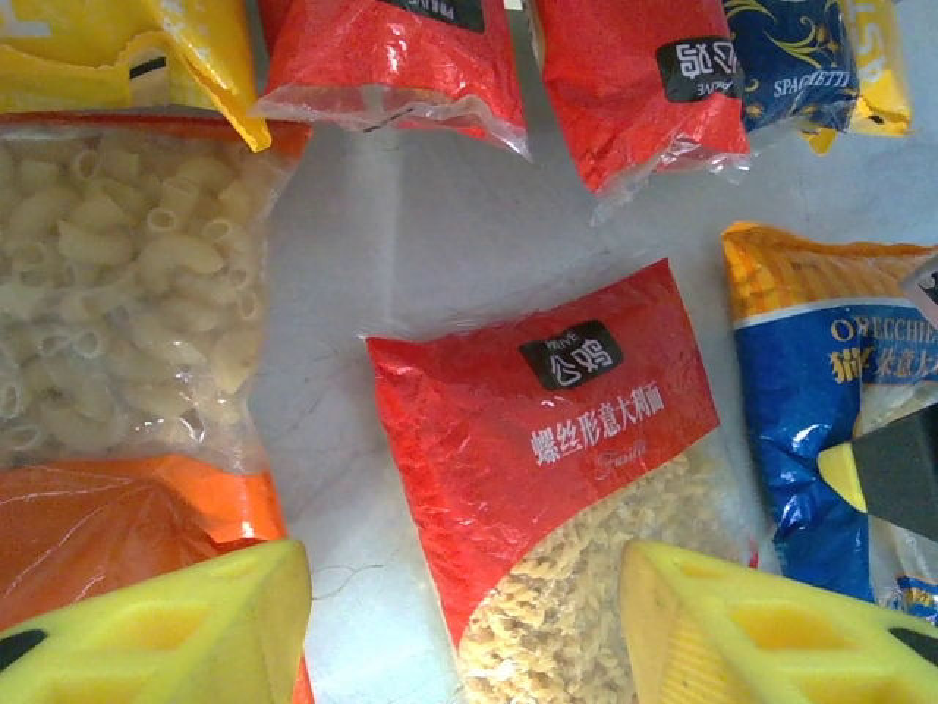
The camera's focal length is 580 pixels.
Would carrying the yellow pack at pixel column 90, row 55 to the dark label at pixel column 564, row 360 move it farther from the camera or closer to the camera? Answer: Farther.
right or left: where does the yellow pack at pixel column 90, row 55 have to go to get to the dark label? Answer: Right.
Seen from the wrist camera, is moving the red pack at pixel column 359, row 65 toward the yellow pack at pixel column 90, row 55 a move to the right or to the left? Answer: Left.
